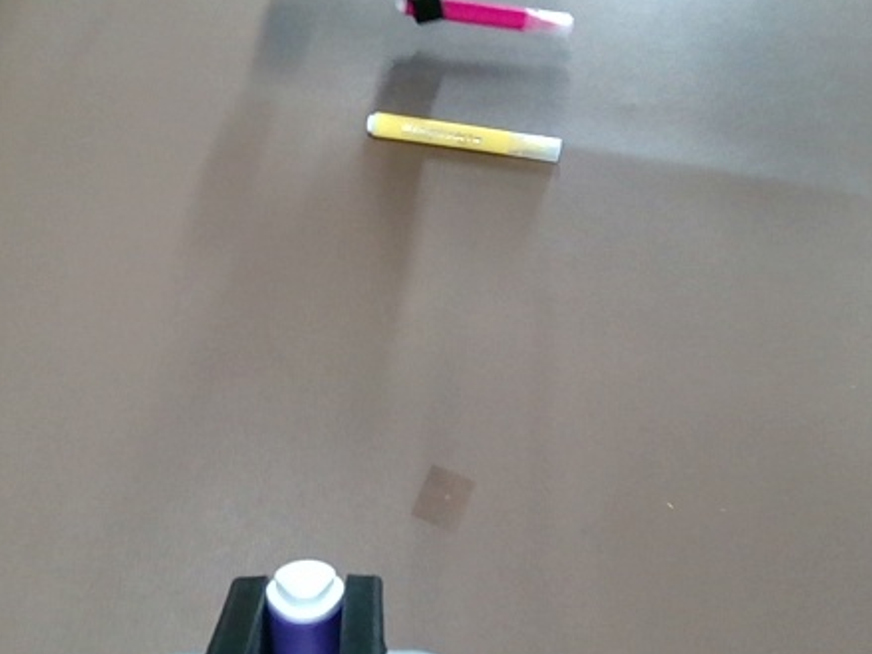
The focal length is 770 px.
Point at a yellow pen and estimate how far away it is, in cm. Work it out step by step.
Location: (382, 124)
Edges: (367, 123), (560, 150)
Apparent span = √((560 − 367)² + (150 − 123)²) = 195 px
Physical span ≈ 13.6 cm
Distance from the camera = focal length × physical span ÷ apparent span = 770 × 13.6 ÷ 195 = 53.7 cm
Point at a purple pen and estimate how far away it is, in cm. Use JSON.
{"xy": [302, 591], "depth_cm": 14.5}
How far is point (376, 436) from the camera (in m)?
0.41
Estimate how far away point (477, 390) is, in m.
0.43
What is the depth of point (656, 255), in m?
0.49
